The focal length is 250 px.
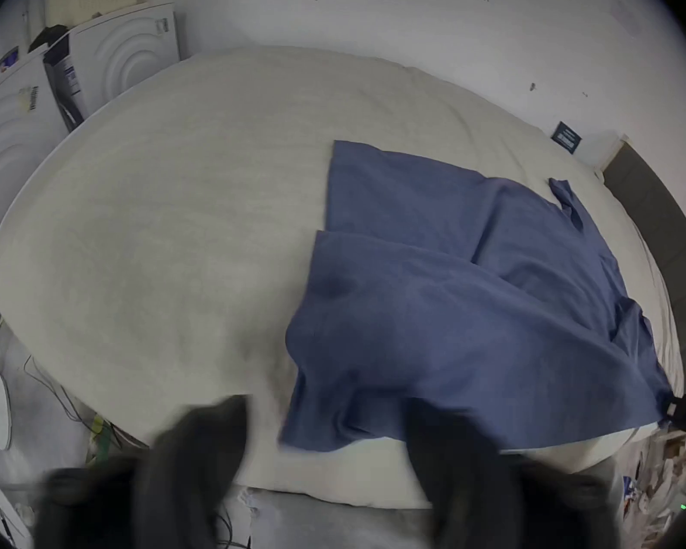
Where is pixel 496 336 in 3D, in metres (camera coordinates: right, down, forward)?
(0.135, 0.052, 0.185)

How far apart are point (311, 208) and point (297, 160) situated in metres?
0.078

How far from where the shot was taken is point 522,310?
0.194 metres

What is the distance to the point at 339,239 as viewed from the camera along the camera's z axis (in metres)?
0.194

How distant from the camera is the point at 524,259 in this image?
9.39 inches

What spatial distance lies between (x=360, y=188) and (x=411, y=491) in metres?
0.268

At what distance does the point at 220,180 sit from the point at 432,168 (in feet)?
0.831

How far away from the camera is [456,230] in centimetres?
23.6

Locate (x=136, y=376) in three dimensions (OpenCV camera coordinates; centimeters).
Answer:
(-14.7, 7.1, 12.2)

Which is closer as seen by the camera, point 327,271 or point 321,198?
point 327,271

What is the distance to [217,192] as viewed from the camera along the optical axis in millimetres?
214

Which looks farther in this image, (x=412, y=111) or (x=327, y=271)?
(x=412, y=111)

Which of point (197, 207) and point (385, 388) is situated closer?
point (385, 388)

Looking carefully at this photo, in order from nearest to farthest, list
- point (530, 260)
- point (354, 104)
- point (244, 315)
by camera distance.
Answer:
point (244, 315), point (530, 260), point (354, 104)

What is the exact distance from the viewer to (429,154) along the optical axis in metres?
0.309

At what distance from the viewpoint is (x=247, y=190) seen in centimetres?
22.0

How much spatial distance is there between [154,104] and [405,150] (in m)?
0.504

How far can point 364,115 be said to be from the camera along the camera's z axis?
33.8 centimetres

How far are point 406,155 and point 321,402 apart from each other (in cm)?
29.6

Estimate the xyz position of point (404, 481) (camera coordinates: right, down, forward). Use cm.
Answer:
(4.5, 14.2, 12.7)

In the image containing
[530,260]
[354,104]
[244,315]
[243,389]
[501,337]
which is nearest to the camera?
[243,389]

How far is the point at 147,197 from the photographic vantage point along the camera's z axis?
20.0cm

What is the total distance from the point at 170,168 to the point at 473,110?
2.382 feet
